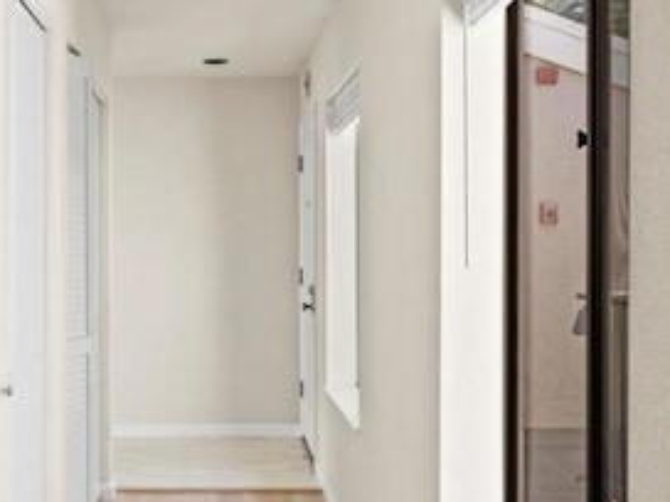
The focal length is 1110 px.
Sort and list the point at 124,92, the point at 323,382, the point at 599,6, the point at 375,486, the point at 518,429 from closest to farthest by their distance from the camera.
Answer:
1. the point at 599,6
2. the point at 518,429
3. the point at 375,486
4. the point at 323,382
5. the point at 124,92

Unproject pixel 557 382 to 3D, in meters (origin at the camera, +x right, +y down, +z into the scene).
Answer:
(0.49, 0.30, 2.59)

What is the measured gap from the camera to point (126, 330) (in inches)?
307

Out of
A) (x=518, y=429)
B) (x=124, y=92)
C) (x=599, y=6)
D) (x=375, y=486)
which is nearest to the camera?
(x=599, y=6)

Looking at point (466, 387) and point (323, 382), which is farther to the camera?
point (323, 382)

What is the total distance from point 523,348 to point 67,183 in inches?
79.8

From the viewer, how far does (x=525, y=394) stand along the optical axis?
2.84 meters

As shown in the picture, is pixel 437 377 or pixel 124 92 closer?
pixel 437 377

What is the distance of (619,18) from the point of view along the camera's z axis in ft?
7.15

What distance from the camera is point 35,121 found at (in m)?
3.57

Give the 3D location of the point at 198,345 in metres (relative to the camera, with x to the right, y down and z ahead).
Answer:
(-0.97, 0.67, 7.83)

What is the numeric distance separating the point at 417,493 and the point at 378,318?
95 cm

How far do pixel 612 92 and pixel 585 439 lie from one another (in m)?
0.71

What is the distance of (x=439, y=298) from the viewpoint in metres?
2.94

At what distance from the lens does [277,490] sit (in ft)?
20.1

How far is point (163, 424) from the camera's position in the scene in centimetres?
780

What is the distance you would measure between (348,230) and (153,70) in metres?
2.09

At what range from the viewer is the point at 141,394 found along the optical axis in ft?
25.6

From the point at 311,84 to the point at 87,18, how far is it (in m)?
2.35

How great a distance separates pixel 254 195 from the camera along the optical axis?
25.8 feet

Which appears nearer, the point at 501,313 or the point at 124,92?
the point at 501,313

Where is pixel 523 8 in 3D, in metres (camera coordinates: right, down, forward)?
(0.45, -0.59, 2.80)

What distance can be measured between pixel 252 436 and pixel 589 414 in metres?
5.69
